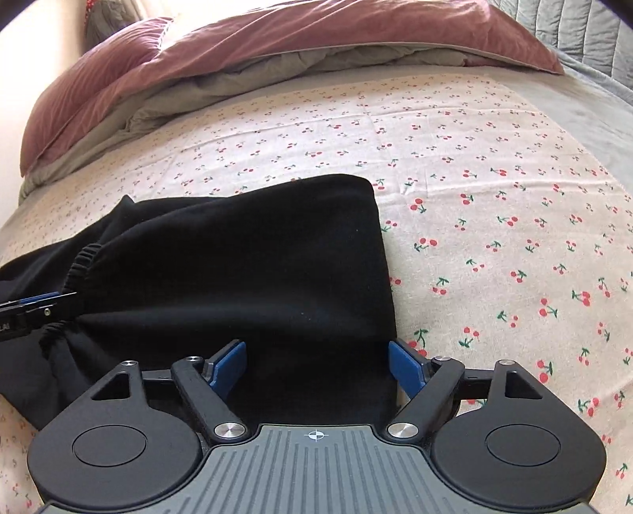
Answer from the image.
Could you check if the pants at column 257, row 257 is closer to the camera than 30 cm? yep
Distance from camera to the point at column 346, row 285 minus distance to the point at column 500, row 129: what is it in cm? roughly -14.0 cm
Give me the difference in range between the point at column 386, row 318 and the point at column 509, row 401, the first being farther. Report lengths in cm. roughly 8.0 cm
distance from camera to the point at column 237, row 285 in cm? roughly 15.6 cm
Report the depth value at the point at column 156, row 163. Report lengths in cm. roughly 40.3 cm
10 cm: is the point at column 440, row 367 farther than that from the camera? nope
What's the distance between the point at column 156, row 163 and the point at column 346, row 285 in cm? roughly 41.4 cm
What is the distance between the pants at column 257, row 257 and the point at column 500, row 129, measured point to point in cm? roughly 34.5 cm
